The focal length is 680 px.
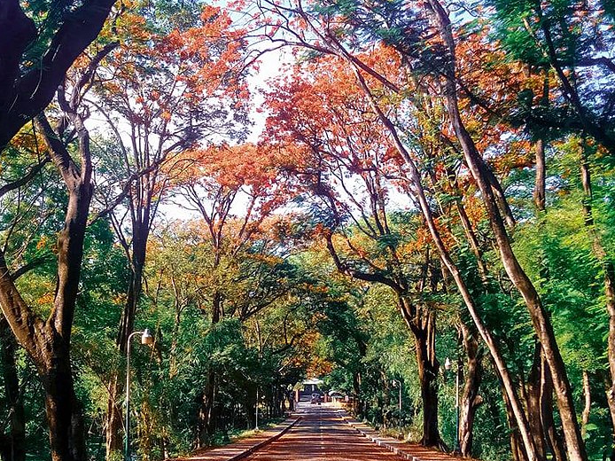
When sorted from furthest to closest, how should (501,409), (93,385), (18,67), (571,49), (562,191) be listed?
(501,409)
(93,385)
(562,191)
(571,49)
(18,67)

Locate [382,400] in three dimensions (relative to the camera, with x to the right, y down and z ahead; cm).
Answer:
(544, 1230, 4927)

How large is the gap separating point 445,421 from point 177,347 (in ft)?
59.4

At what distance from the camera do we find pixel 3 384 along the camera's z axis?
2292 cm

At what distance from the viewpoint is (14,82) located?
6359 mm

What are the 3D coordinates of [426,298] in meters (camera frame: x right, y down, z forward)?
(3.71, 2.11, 21.05)

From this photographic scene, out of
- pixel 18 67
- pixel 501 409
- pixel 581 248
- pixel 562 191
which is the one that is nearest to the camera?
pixel 18 67

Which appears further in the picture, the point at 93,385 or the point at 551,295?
the point at 93,385

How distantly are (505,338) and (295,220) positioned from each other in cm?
1045

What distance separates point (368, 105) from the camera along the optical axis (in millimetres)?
20290

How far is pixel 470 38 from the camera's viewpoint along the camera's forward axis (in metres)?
14.5

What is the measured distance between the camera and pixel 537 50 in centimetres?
1050

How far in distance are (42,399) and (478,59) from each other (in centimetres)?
1937

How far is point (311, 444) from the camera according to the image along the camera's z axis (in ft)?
93.8

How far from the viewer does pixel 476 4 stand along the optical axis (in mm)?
11433

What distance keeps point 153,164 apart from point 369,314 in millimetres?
22962

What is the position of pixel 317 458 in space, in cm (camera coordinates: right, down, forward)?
(32, 703, 2100)

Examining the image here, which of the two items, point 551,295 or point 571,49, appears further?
point 551,295

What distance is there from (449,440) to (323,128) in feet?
80.1

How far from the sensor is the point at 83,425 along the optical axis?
10.9 m

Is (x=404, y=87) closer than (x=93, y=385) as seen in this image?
Yes

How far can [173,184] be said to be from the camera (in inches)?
1004

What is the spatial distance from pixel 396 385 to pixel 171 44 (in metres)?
32.6
